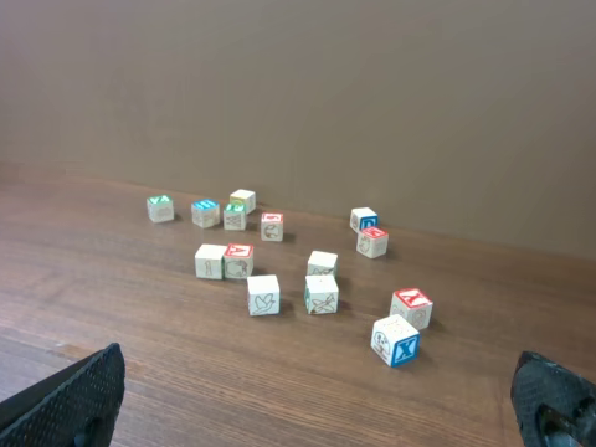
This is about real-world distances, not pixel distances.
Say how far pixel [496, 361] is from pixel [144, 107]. about 24.9 inches
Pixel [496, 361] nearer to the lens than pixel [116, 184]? yes
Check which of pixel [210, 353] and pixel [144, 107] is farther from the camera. pixel [144, 107]
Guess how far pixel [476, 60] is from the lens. about 19.9 inches
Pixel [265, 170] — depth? about 26.1 inches
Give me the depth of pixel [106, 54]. about 26.2 inches
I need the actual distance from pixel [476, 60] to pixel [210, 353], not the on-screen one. about 18.6 inches
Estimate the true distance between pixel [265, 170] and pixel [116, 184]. about 11.3 inches
